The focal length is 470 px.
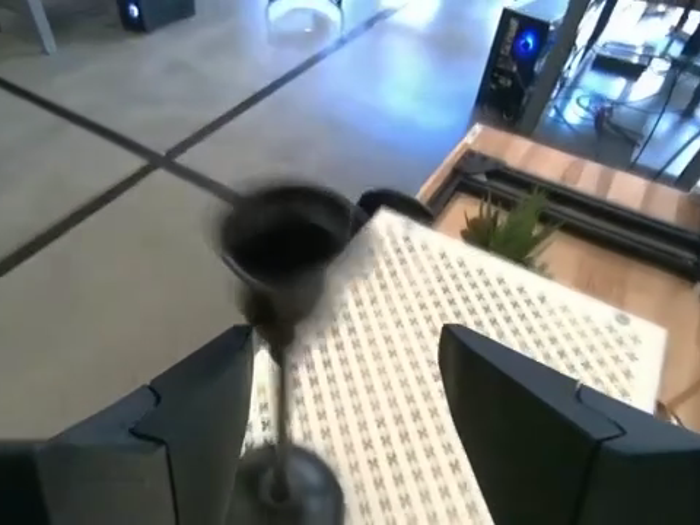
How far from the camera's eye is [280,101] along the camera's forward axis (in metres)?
2.29

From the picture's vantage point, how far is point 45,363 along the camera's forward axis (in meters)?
1.25

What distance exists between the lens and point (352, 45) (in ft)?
9.09

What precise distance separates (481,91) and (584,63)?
548 mm

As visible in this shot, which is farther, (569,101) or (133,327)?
(569,101)

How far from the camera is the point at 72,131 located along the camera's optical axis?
2.01 m

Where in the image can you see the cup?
(280, 239)

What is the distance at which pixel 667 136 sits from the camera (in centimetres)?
223.3

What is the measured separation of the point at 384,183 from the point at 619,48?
1590 mm

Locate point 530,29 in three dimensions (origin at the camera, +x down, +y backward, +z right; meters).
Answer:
(-1.028, -2.167, 0.789)

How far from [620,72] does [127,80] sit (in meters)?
2.53

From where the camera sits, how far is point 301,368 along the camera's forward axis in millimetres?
305

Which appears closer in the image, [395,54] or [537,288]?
[537,288]

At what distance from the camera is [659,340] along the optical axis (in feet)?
1.11

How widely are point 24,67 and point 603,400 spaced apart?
123.01 inches

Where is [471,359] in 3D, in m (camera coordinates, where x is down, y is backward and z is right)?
(0.018, -0.092, 0.023)

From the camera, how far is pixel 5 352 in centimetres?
126.2
